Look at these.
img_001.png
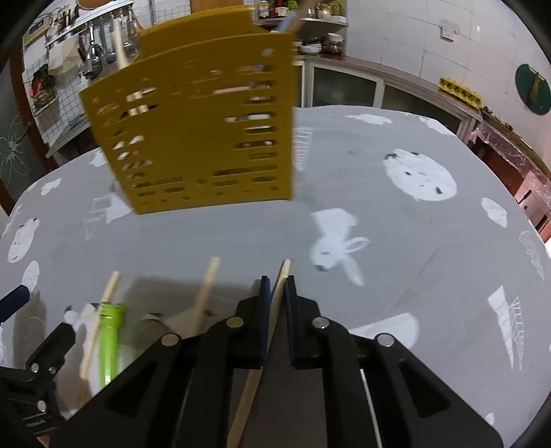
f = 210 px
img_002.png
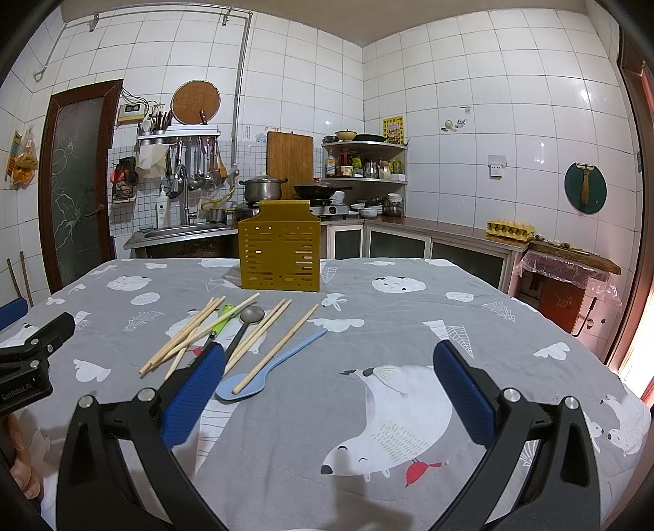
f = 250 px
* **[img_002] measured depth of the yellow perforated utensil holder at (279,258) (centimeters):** 45
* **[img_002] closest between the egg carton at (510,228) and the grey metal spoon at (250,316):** grey metal spoon
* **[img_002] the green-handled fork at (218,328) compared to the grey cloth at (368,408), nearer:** grey cloth
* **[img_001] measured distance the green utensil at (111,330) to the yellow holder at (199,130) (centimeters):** 15
